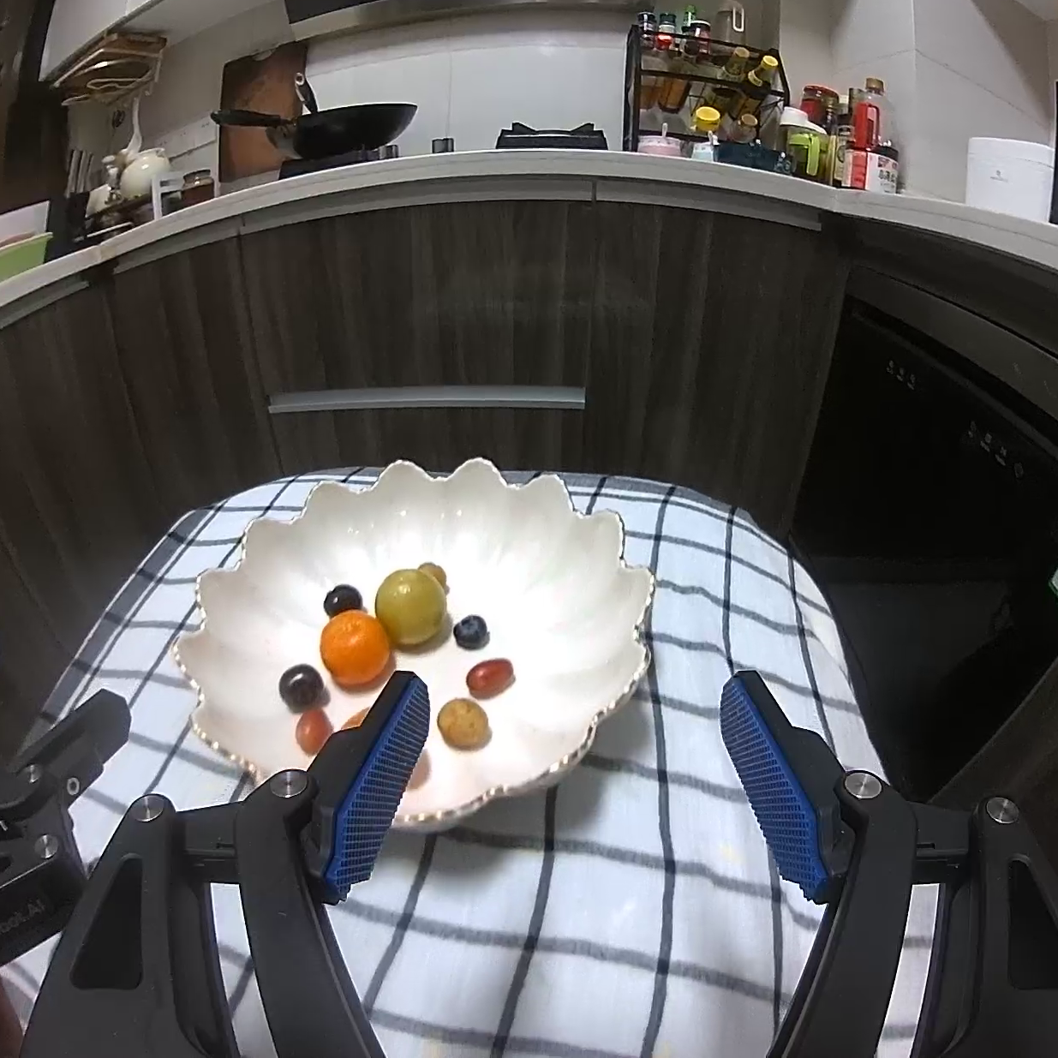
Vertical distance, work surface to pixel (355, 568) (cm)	2.0
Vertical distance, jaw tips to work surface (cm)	15.1
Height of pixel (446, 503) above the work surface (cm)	4.4
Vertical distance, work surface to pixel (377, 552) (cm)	2.4
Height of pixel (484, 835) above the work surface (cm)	0.0
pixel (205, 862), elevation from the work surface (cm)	18.3
